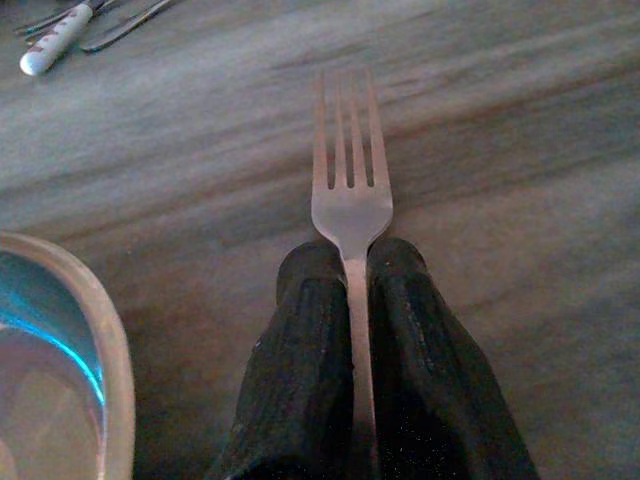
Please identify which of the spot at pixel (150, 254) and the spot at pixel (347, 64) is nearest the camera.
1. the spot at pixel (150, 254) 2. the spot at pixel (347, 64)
1
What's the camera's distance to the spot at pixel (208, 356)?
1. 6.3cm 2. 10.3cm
2
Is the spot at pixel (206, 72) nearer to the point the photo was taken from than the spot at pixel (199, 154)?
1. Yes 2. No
2
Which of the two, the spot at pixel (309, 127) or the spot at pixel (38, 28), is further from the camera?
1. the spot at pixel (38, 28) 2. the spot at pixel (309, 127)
1
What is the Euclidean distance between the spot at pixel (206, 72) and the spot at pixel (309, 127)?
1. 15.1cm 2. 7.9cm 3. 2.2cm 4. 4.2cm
2
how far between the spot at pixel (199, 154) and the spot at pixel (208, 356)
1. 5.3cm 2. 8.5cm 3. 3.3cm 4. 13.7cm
2
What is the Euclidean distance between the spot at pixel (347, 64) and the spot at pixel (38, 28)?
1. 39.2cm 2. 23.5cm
2
